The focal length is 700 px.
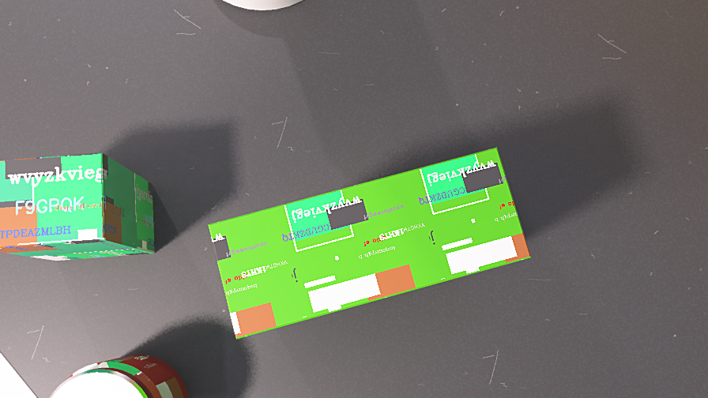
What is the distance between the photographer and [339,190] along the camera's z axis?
0.372m

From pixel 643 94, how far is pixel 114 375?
46.5 centimetres

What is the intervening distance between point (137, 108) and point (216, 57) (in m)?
0.078

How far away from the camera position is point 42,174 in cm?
44.8

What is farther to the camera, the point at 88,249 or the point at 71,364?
the point at 71,364

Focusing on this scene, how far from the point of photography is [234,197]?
1.865 feet

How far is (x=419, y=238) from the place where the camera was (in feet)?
1.210

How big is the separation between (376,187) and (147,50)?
306mm

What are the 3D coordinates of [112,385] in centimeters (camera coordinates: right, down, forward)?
(-15.6, 12.1, 45.4)

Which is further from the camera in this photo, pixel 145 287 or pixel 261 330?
pixel 145 287

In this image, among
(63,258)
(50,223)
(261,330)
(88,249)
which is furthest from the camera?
(63,258)

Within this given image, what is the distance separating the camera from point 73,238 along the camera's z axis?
0.442 m

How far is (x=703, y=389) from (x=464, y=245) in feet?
1.017

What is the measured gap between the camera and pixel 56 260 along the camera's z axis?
0.554m

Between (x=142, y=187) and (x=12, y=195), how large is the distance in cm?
10.9

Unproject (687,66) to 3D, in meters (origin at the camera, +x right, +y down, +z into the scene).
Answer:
(0.281, -0.111, 0.590)

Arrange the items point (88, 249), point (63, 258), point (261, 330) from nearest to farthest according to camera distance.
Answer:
point (261, 330) < point (88, 249) < point (63, 258)

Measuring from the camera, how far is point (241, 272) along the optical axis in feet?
1.197

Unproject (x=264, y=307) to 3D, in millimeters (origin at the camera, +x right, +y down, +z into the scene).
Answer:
(-46, 56, 362)

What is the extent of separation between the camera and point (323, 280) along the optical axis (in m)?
0.365

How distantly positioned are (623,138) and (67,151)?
45.7cm

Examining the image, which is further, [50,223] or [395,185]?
[50,223]

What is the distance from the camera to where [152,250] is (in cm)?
55.3
